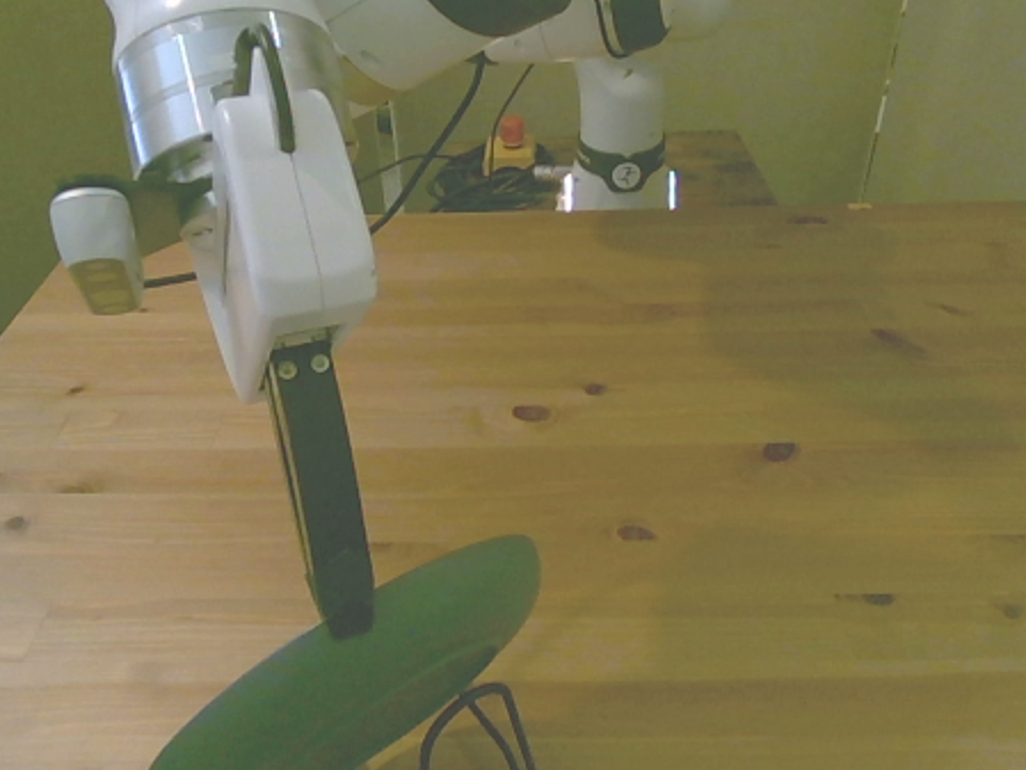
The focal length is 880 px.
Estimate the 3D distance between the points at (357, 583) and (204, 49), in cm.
19.7
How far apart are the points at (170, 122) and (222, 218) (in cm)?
3.8
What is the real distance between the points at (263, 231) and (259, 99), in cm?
4.4
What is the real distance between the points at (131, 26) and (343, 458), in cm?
17.5
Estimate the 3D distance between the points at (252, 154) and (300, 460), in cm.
11.6
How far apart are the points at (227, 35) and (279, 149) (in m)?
0.084
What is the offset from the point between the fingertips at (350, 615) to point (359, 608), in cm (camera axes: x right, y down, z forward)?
0.4, -0.5, -0.5
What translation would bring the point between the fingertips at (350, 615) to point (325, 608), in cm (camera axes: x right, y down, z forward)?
-0.7, -0.6, -0.9
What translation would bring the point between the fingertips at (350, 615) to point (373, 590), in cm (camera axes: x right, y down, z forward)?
0.9, -1.0, -0.3
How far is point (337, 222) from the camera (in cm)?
24.8
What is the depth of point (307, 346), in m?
0.312
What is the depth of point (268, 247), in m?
0.240
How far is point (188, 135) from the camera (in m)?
0.306
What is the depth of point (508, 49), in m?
0.790
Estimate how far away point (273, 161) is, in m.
0.250
